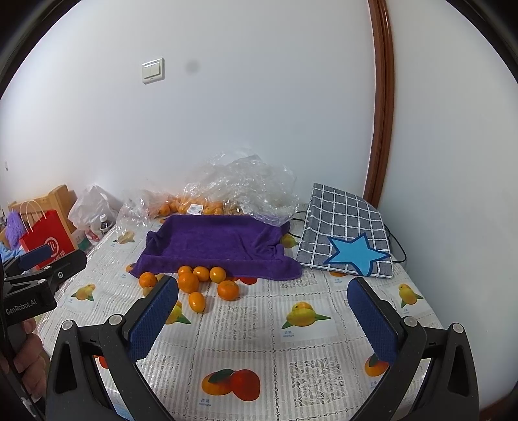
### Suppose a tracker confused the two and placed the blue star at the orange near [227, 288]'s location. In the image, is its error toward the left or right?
left

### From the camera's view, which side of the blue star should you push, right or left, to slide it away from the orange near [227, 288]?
left

